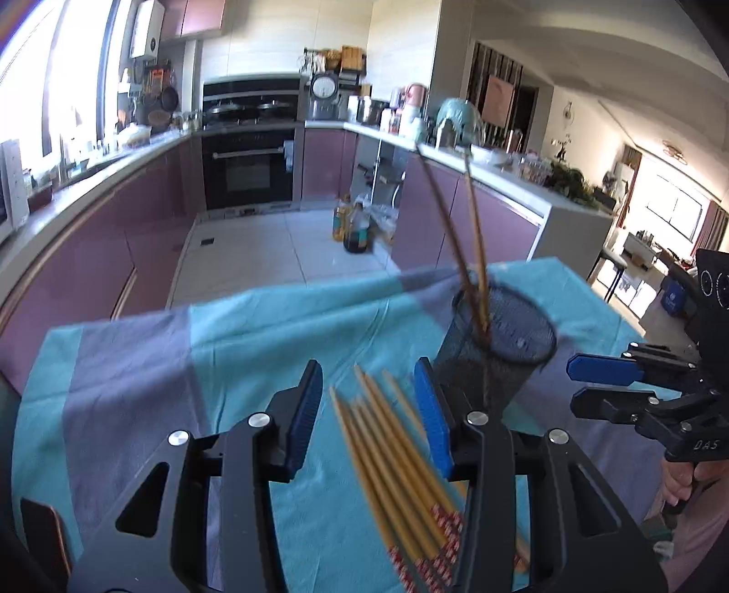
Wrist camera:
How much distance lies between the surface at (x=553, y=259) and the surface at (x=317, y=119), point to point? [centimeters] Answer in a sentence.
In the real scene, the surface at (x=553, y=259) and the surface at (x=317, y=119) are separated by 218.3 centimeters, point to point.
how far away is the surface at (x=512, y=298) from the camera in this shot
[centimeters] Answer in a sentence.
The range from the camera to the surface at (x=512, y=298) is 21.4 centimeters.
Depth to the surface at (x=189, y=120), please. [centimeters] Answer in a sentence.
Measured from the camera, the surface at (x=189, y=120) is 171.7 centimeters away.
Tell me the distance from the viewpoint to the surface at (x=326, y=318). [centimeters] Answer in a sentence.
In camera coordinates, the surface at (x=326, y=318) has a depth of 28.9 centimeters.
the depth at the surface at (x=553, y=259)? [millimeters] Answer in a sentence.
Relative to the camera, the surface at (x=553, y=259) sits at a depth of 512 millimeters.
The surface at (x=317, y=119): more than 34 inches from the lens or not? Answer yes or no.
Yes.
